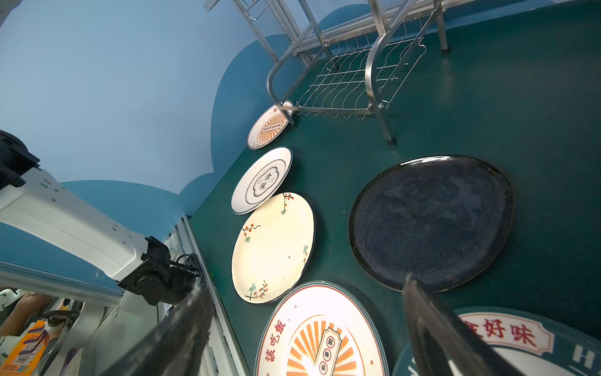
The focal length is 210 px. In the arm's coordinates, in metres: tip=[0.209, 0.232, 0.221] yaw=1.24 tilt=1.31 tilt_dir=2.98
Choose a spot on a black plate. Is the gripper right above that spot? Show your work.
Black plate: at (433, 212)
Spot straight below the gripper: (403, 348)
Gap right in the image ≈ 0.078 m
Gap up in the image ≈ 0.126 m
Image right, in the arm's axes = (cos(yaw), sin(yaw)) = (cos(1.24), sin(1.24)) = (0.325, 0.946)
Image up, in the arm's axes = (-sin(yaw), cos(yaw)) = (-0.946, 0.325)
Move = gap right × image right + gap up × image up = 0.078 × (0.325, 0.946) + 0.126 × (-0.946, 0.325) = (-0.094, 0.115) m
Goal = tip + move = (0.209, 0.232) + (-0.094, 0.115) = (0.115, 0.347) m
Distance to move = √((-0.094)² + 0.115²) = 0.149 m
Lined up (within 0.02 m)? 0.149 ≥ 0.02, so no
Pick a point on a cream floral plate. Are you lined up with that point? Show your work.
Cream floral plate: at (274, 243)
Spot straight below the gripper: (403, 348)
Gap right in the image ≈ -0.191 m
Gap up in the image ≈ 0.168 m
Image right, in the arm's axes = (cos(yaw), sin(yaw)) = (cos(1.24), sin(1.24)) = (0.325, 0.946)
Image up, in the arm's axes = (-sin(yaw), cos(yaw)) = (-0.946, 0.325)
Move = gap right × image right + gap up × image up = -0.191 × (0.325, 0.946) + 0.168 × (-0.946, 0.325) = (-0.221, -0.126) m
Goal = tip + move = (0.209, 0.232) + (-0.221, -0.126) = (-0.012, 0.106) m
Distance to move = √((-0.221)² + (-0.126)²) = 0.254 m
Lined up (within 0.02 m)? 0.254 ≥ 0.02, so no
